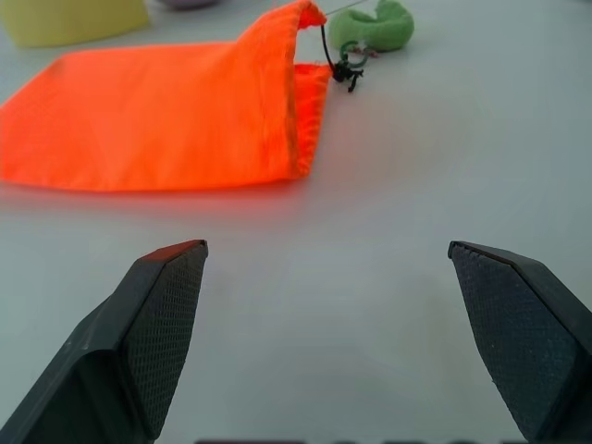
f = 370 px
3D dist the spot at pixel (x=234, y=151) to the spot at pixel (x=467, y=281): 11.7 centimeters
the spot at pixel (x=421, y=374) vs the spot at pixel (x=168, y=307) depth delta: 2.2 centimeters
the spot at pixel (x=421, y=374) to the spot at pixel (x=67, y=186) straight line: 17.8 centimeters
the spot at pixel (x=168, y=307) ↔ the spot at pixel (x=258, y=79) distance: 12.8 centimeters
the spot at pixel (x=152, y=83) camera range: 19.9 centimeters
